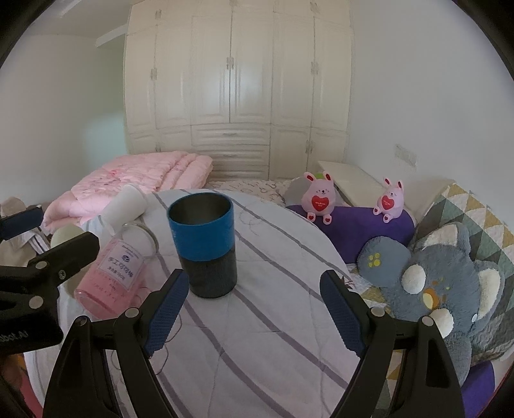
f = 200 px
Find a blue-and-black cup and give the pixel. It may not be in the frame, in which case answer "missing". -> column 202, row 246
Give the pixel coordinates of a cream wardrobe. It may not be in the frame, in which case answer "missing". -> column 238, row 93
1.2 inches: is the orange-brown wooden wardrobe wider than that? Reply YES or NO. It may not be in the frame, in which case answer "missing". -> missing
